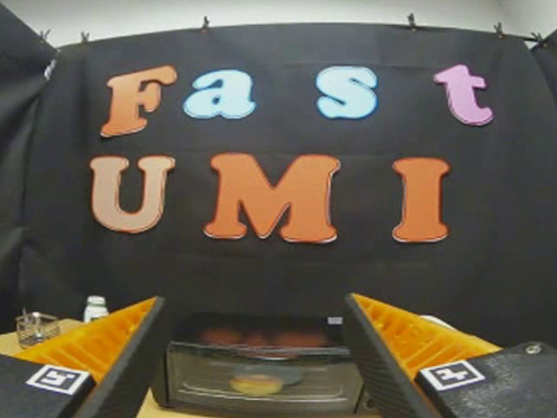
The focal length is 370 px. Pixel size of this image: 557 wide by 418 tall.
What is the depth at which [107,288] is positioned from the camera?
103.6cm

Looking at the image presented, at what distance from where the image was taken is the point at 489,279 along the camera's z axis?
929 mm

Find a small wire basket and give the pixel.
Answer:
(36, 327)

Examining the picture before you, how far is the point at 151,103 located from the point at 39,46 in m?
0.60

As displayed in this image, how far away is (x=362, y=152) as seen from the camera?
1.00 meters

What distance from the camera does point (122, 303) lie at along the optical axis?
1018 millimetres

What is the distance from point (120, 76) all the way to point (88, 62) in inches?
8.15

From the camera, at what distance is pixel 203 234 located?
1.01m

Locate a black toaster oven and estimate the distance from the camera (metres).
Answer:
(262, 366), 0.435 metres

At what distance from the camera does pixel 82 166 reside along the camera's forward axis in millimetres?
1089

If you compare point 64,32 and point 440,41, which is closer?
point 440,41

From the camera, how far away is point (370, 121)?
3.335ft

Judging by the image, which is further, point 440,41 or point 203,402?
point 440,41

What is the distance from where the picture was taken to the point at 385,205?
0.98 meters

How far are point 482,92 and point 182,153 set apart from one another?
38.85 inches

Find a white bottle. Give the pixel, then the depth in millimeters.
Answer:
(96,309), 684 millimeters

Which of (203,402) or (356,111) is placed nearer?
(203,402)

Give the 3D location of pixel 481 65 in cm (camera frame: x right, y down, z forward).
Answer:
(70.6, -53.7, 102.8)

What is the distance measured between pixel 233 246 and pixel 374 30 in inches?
36.39

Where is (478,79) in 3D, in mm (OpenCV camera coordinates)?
(676, -472, 1019)
